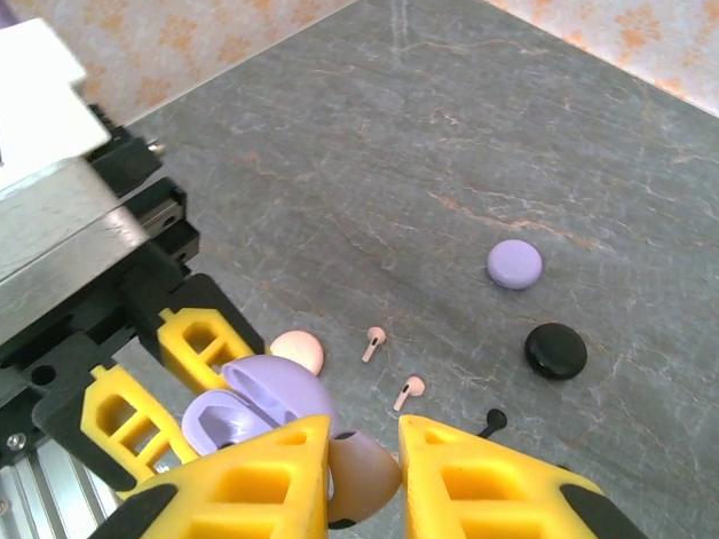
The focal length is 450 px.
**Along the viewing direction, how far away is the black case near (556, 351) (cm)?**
36.4 cm

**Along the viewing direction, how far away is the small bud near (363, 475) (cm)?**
8.5 cm

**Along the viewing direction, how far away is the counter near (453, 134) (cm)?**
52.7 cm

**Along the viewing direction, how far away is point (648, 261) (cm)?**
41.8 cm

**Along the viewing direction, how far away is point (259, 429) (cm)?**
14.8 cm

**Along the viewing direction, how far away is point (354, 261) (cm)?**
45.2 cm

